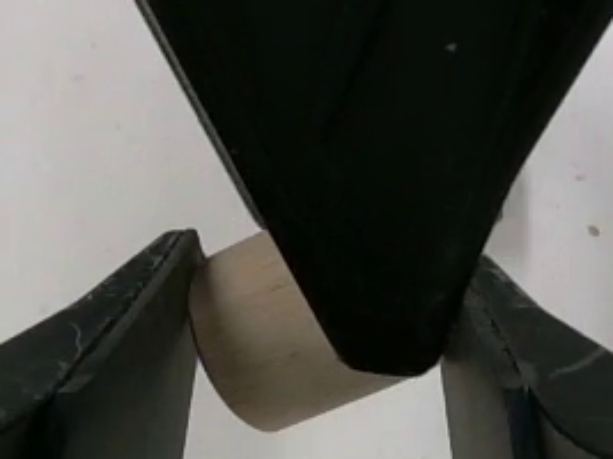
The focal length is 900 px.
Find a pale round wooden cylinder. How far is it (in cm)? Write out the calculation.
Pixel: (269, 361)
Edge pixels: (201, 268), (329, 410)
Span in the image = sqrt((329 - 201)^2 + (410 - 268)^2) = 191 px
True span: about 2.9 cm
Distance = focal length * true span / span in the image = 900 * 2.9 / 191 = 13.7 cm
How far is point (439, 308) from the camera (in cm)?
11.4
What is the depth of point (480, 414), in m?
0.10
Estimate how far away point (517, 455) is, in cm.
7.7
